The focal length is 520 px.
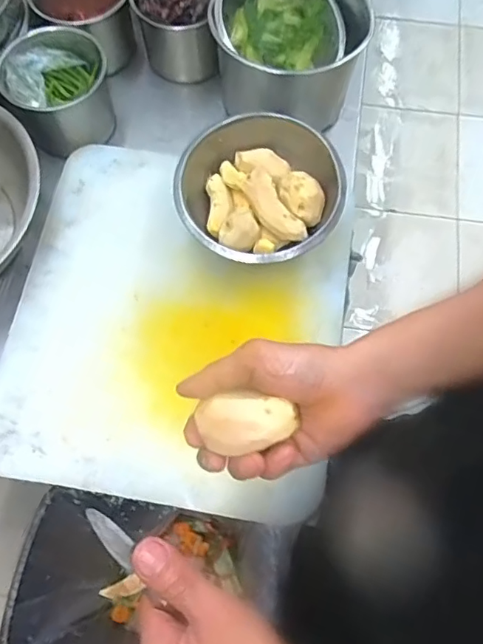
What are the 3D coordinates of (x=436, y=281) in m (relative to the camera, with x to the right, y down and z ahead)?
(0.554, -0.113, 1.507)

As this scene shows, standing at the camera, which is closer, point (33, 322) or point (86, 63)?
point (33, 322)

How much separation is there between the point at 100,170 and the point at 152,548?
473mm

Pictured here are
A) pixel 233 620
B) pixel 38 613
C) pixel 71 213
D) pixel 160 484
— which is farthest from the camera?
pixel 38 613

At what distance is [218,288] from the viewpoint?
57.6 centimetres

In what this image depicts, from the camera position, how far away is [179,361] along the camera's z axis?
53.9cm

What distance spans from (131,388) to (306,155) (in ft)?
1.022

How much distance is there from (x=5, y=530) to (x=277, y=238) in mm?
1018

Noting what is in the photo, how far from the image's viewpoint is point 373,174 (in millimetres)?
1590

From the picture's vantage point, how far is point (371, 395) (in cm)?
31.1

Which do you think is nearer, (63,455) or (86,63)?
(63,455)

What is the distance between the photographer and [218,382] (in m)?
0.340

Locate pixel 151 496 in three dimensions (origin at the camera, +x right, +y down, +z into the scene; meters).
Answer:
(-0.086, 0.166, 0.487)

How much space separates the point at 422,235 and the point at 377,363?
1.326 meters

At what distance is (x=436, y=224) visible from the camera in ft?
5.059

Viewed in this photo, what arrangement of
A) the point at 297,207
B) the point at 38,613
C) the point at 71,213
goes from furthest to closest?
the point at 38,613, the point at 71,213, the point at 297,207

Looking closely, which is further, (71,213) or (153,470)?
(71,213)

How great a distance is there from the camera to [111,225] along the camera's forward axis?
595 mm

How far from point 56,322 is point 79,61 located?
32.3 cm

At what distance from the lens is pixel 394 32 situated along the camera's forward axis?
1760mm

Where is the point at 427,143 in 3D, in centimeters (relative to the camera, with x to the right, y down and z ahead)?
(56.8, -54.4, 163.8)

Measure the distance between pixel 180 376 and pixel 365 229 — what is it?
113.1 cm

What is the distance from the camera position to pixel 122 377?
0.529 meters
